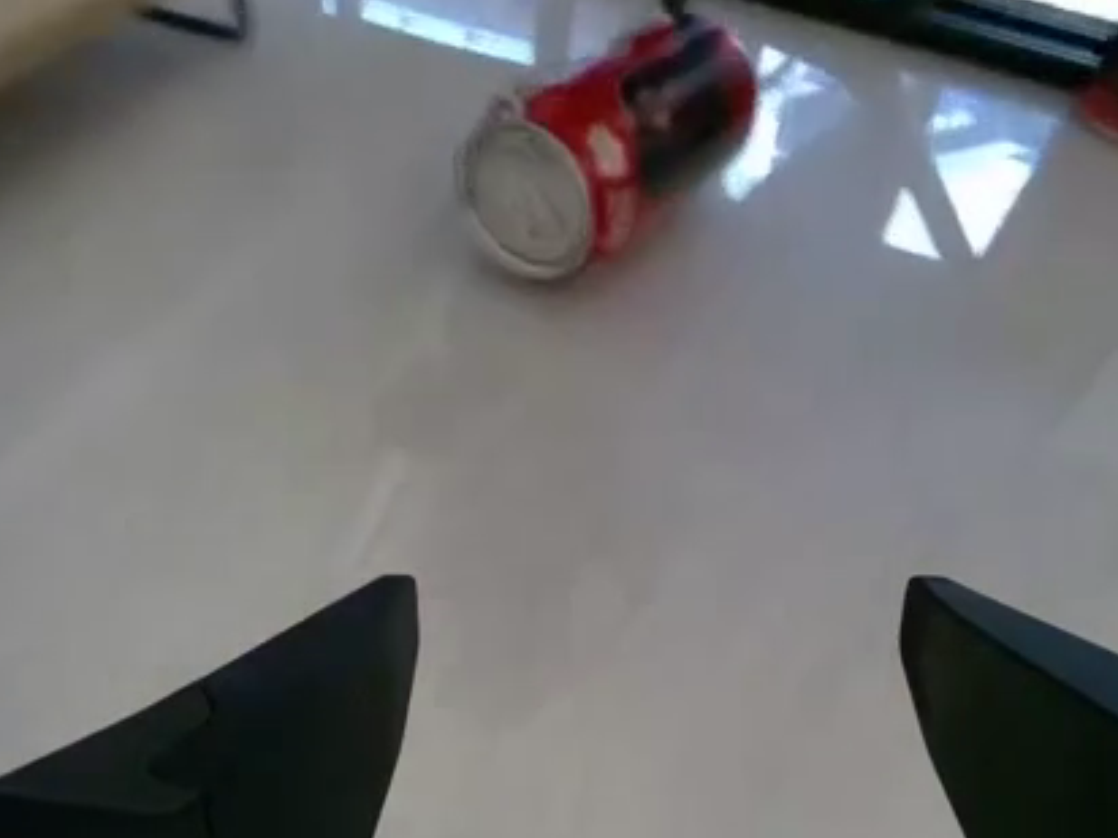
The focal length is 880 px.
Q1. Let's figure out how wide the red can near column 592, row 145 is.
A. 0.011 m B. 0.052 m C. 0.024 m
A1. B

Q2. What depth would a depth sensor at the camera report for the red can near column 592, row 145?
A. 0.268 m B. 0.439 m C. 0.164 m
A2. A

